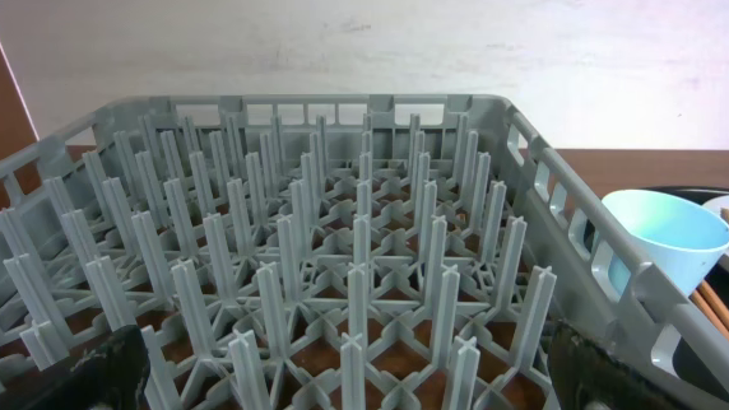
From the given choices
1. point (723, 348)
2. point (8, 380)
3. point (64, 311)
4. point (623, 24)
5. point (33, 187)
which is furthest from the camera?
point (623, 24)

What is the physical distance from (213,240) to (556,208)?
0.27 m

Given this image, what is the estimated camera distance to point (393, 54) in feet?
1.84

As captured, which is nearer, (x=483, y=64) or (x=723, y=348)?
(x=723, y=348)

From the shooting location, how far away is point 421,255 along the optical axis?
0.36 metres

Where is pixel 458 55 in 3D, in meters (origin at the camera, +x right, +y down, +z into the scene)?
(0.126, -0.202, 0.557)

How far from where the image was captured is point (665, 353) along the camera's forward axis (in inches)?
8.70

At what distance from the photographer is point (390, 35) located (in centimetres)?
55.0

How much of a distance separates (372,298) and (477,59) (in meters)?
0.39

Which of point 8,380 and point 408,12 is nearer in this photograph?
point 8,380

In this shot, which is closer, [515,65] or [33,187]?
[33,187]

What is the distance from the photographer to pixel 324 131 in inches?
19.55

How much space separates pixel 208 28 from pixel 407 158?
0.33m

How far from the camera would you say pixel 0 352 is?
0.967 feet

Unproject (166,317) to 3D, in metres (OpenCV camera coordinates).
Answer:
(-0.153, 0.087, 0.314)

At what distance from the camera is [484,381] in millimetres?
268

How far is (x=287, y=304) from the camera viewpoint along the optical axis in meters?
0.32

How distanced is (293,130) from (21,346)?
34.8 cm

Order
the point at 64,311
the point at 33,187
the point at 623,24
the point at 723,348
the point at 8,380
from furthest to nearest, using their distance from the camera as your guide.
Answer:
the point at 623,24
the point at 33,187
the point at 64,311
the point at 8,380
the point at 723,348

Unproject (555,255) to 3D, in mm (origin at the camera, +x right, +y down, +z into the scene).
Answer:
(150, 40, 331)

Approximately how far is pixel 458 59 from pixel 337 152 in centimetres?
20.8

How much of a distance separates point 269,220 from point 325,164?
0.12 meters

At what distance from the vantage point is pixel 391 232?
15.29 inches
